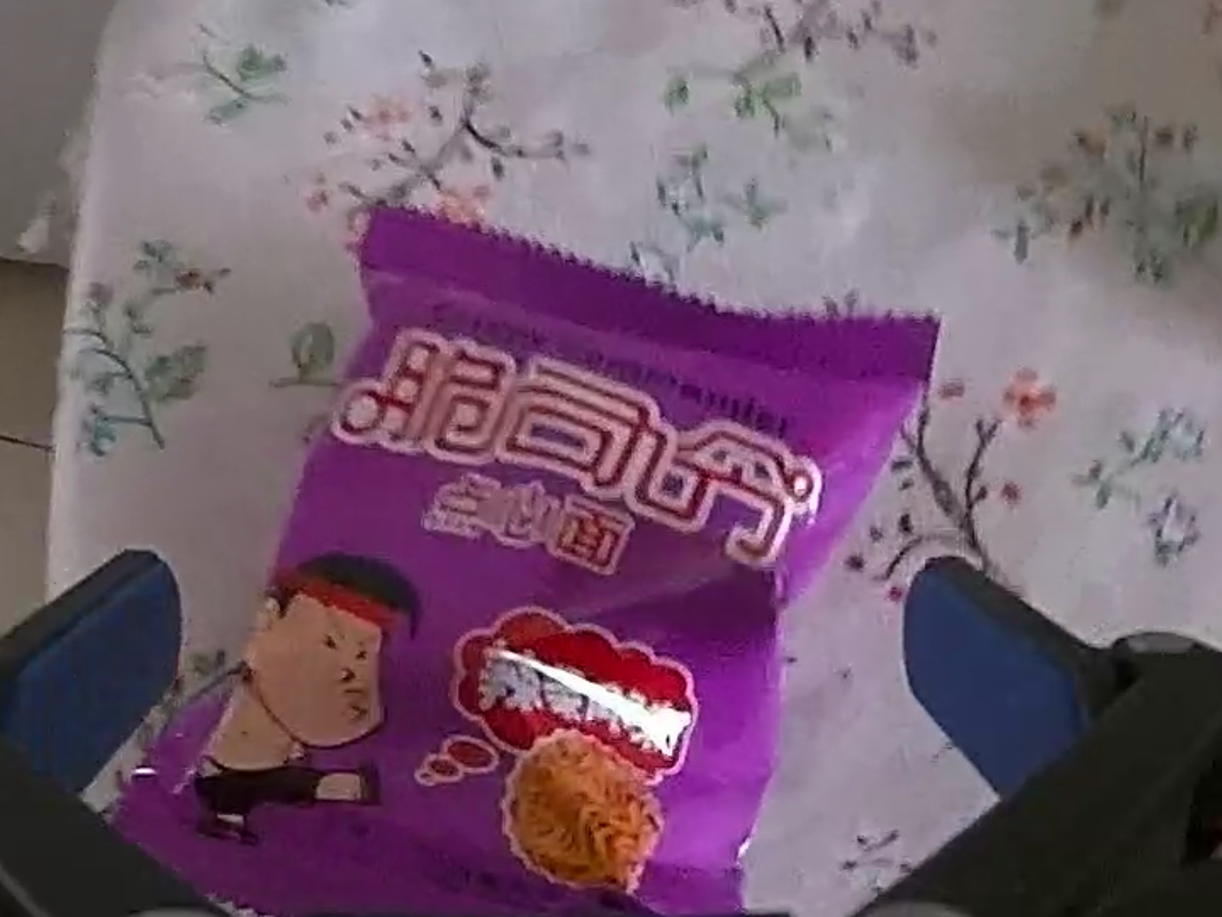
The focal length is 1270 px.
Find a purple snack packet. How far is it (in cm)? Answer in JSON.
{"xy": [506, 675], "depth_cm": 15.0}
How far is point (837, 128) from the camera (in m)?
0.248
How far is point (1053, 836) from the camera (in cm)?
6.8
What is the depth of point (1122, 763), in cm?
7.5
